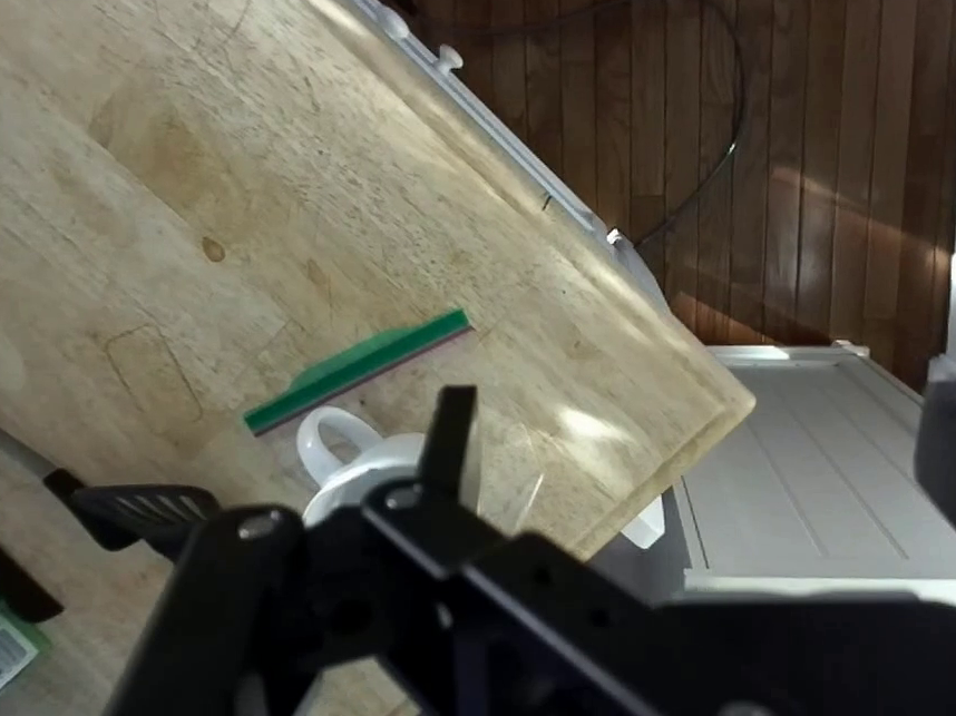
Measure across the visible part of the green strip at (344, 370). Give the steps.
Real size ≈ 16.6 cm
Opposite edges: (244, 421), (462, 311)
Size in the image = √((462 − 244)² + (421 − 311)²) = 244 px
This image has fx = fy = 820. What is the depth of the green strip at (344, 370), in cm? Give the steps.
Distance from the camera = focal length × real size / size in the image = 820 × 16.6 / 244 = 55.8 cm
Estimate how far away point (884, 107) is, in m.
1.383
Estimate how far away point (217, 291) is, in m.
0.530
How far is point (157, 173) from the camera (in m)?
0.517
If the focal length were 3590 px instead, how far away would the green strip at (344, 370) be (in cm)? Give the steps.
Distance from the camera = focal length × real size / size in the image = 3590 × 16.6 / 244 = 244.2 cm
